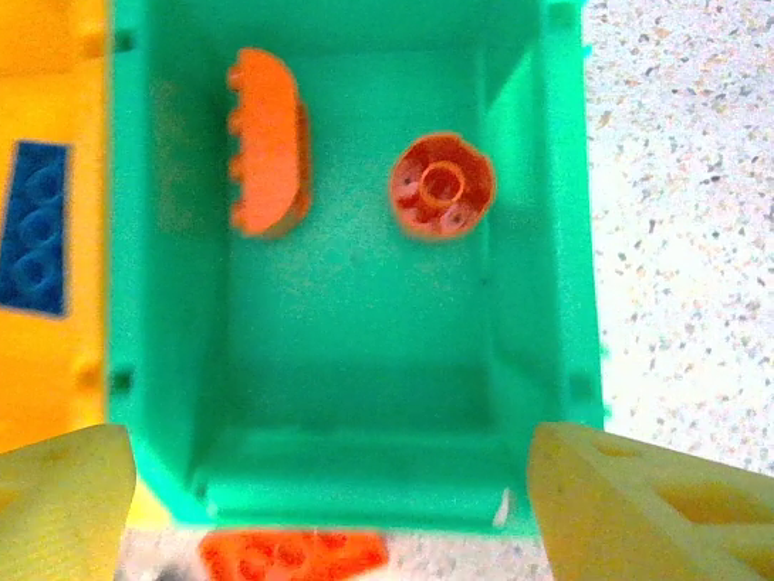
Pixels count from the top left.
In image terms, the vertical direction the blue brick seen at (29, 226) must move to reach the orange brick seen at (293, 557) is down.
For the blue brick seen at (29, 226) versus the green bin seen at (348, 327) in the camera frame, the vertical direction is up.
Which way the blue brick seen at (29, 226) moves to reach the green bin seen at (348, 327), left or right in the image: right.
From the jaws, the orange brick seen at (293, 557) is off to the left as seen in the photo.
